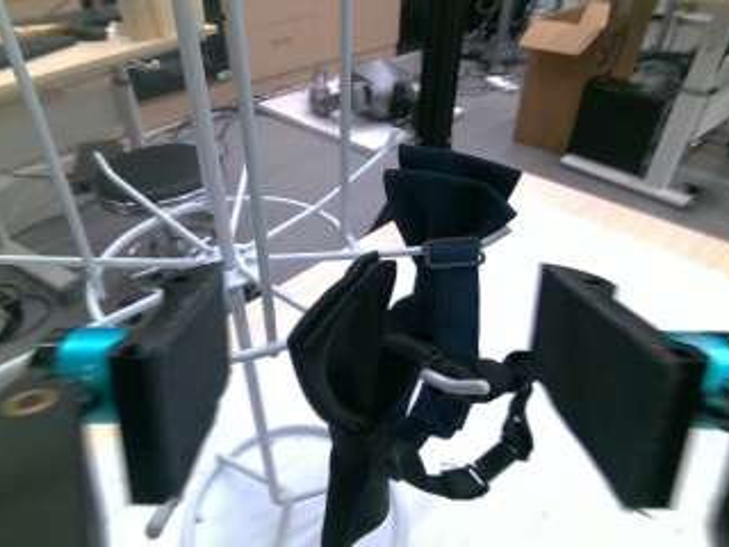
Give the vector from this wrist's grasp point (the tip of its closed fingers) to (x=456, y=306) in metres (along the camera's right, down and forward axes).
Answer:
(0.032, 0.005, 0.072)

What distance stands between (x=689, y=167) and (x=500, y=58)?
5.213 feet

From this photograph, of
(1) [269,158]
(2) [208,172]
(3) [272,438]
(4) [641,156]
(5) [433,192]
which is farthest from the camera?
(1) [269,158]

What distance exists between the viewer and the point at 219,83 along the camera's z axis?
8.521 ft

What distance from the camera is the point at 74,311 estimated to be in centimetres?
143.0

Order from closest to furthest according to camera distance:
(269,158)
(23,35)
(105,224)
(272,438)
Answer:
(272,438) < (23,35) < (105,224) < (269,158)

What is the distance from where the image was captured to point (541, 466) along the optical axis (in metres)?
0.350

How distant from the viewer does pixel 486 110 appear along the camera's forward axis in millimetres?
2715

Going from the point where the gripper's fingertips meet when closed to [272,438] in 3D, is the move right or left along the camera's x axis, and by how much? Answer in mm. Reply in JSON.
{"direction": "left", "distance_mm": 70}

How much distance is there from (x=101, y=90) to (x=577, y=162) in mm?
1873

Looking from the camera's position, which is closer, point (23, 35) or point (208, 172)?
point (208, 172)

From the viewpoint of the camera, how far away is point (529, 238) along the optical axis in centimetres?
57.1

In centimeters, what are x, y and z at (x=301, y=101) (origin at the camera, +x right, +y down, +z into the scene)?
(-34.7, -94.1, 268.8)

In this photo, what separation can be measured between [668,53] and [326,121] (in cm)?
226.6

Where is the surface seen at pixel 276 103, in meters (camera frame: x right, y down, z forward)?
(-0.481, -0.923, 2.663)

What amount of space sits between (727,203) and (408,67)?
77.24 inches

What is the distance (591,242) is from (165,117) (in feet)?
7.826

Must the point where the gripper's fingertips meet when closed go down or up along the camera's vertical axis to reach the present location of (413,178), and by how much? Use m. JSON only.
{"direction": "up", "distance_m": 0.045}

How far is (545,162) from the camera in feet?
7.279

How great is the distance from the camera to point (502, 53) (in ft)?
10.855

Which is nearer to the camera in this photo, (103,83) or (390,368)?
(390,368)

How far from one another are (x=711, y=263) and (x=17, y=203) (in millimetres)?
2205

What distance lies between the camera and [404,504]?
0.324m

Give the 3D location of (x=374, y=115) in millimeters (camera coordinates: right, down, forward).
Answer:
(45, -766, 2400)

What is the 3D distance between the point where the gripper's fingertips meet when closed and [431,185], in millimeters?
98

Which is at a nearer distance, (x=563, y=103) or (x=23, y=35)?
(x=23, y=35)

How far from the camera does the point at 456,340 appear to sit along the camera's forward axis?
18.5 centimetres
